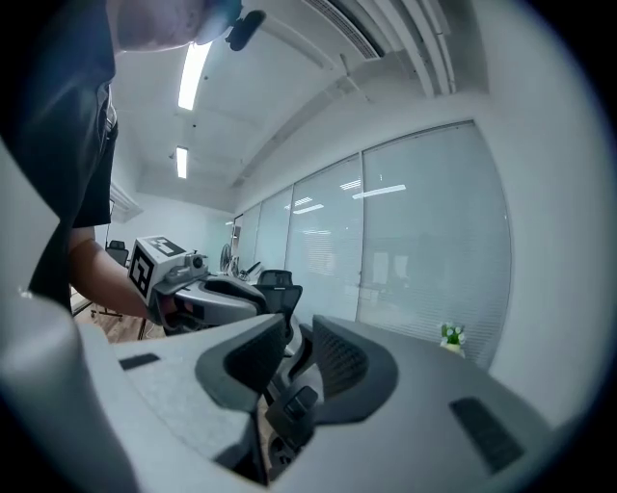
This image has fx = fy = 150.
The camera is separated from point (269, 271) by 129 cm.
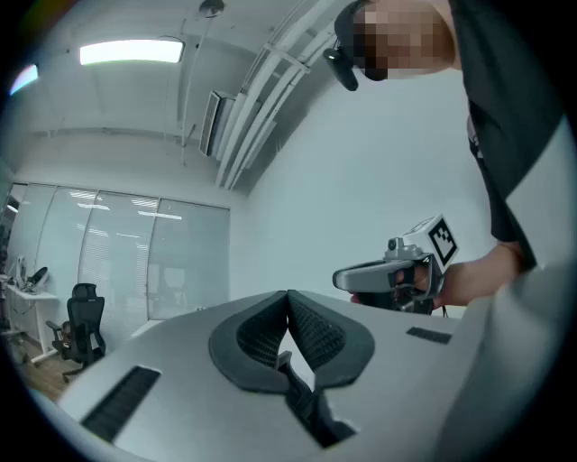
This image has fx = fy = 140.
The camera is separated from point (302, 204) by 104 cm.
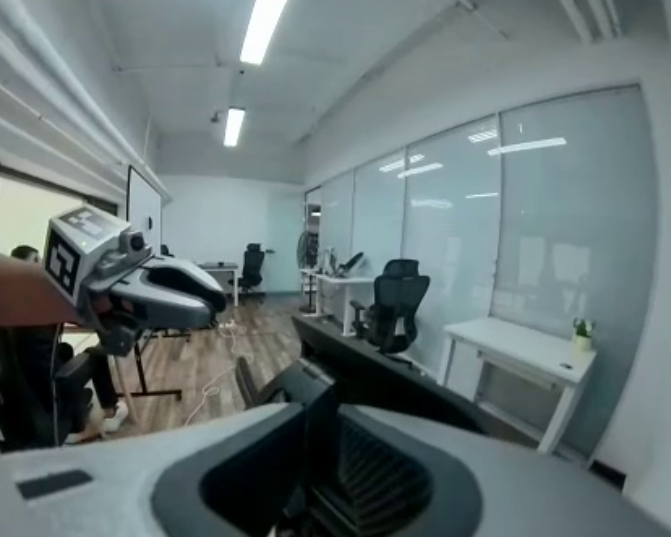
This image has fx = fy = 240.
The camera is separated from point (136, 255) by 22 cm.
